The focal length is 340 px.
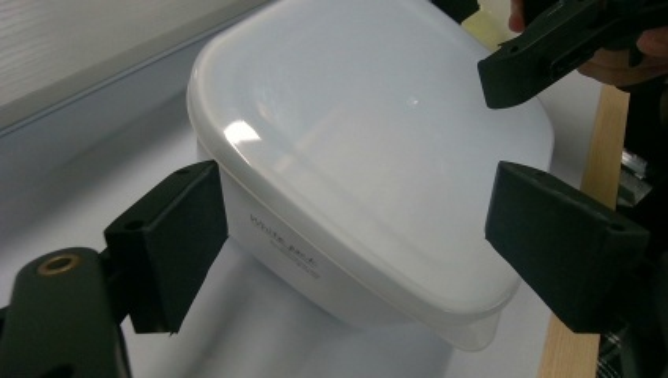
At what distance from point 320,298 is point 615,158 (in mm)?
289

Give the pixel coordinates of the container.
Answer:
(371,148)

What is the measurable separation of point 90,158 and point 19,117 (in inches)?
1.10

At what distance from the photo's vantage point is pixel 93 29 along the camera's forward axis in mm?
161

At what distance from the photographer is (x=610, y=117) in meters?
0.318

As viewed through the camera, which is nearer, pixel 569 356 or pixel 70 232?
pixel 70 232

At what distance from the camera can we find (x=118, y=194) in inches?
5.55

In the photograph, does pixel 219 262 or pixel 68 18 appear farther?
pixel 68 18

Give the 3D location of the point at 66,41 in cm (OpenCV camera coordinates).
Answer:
(-12.0, -6.7, 15.3)

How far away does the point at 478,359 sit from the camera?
0.498ft

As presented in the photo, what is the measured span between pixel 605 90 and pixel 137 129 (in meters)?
0.423

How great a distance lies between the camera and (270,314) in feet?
0.444

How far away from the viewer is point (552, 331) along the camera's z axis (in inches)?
7.36

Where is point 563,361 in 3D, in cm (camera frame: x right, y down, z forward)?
(12.2, 9.2, 18.1)

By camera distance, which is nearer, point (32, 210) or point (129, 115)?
point (32, 210)

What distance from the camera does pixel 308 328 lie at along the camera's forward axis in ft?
0.450

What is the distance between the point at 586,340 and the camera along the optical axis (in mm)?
192
